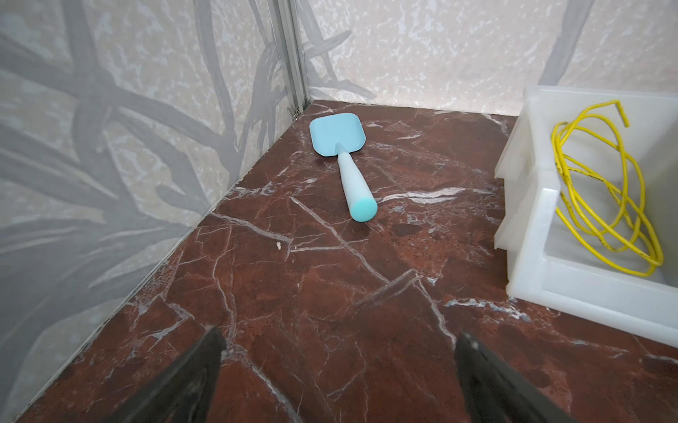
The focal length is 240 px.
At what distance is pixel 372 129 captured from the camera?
0.351 m

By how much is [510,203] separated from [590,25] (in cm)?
27.1

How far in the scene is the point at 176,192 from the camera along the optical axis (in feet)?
0.967

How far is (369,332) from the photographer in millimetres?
170

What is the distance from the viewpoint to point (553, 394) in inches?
5.46

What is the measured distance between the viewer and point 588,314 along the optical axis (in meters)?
0.137

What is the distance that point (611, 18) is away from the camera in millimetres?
278

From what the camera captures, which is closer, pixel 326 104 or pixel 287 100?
pixel 326 104

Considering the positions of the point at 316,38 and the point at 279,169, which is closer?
the point at 279,169

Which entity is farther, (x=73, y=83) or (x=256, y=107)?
(x=256, y=107)

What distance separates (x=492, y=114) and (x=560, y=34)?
0.358ft

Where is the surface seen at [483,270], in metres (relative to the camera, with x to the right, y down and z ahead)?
(0.117, 0.045, 0.191)

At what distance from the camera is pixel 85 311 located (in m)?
0.232

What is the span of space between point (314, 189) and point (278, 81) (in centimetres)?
26.1

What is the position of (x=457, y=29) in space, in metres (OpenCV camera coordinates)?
(0.169, -0.238, 0.333)

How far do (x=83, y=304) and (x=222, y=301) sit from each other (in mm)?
156

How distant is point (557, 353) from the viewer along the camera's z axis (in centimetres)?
15.1
